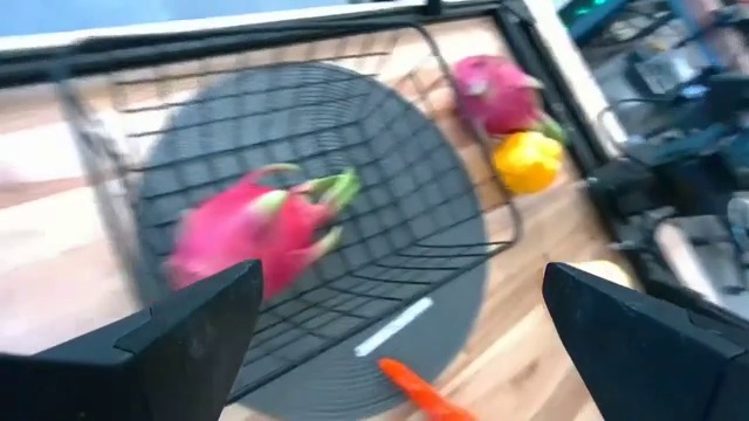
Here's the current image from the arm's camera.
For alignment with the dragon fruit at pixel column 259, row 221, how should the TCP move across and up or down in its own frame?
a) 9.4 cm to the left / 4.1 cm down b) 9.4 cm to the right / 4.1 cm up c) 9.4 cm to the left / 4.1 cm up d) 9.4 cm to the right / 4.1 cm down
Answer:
a) 9.4 cm to the left / 4.1 cm down
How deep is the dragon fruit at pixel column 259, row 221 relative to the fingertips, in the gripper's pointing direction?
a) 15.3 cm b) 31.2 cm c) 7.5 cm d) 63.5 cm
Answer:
a) 15.3 cm
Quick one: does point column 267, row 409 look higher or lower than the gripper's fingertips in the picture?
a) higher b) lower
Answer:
b) lower
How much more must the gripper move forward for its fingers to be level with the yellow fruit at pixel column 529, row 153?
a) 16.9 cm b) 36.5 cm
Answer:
b) 36.5 cm
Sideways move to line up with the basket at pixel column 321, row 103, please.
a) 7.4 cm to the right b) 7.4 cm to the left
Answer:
b) 7.4 cm to the left
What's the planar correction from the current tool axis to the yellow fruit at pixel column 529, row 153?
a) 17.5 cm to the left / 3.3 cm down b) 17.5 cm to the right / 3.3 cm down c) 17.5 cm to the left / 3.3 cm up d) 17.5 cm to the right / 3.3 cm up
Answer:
b) 17.5 cm to the right / 3.3 cm down
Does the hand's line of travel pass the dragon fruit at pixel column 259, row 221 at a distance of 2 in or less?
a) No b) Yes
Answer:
a) No
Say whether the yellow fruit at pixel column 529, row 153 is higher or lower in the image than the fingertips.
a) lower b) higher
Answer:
b) higher
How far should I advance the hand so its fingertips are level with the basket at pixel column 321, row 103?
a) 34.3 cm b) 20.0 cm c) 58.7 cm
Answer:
a) 34.3 cm
